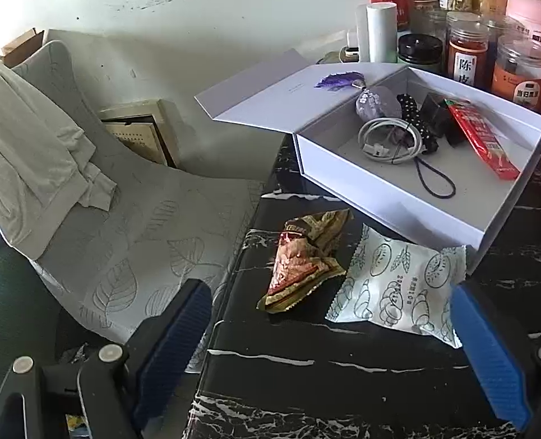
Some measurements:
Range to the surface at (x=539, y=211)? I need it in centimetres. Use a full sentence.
The range from the camera to the surface at (x=539, y=211) is 29.4 centimetres.
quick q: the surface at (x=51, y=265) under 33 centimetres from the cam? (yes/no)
no
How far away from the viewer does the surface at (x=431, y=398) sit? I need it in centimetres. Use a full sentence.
The surface at (x=431, y=398) lies at roughly 21.7 centimetres from the camera.
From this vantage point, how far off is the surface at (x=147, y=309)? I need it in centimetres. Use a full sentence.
The surface at (x=147, y=309) has a depth from the camera of 67.1 centimetres.
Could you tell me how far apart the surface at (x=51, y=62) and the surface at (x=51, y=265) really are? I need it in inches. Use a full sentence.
The distance separating the surface at (x=51, y=62) and the surface at (x=51, y=265) is roughly 19.2 inches.
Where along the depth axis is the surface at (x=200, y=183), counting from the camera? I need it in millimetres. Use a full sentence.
The camera is separated from the surface at (x=200, y=183) by 896 millimetres.
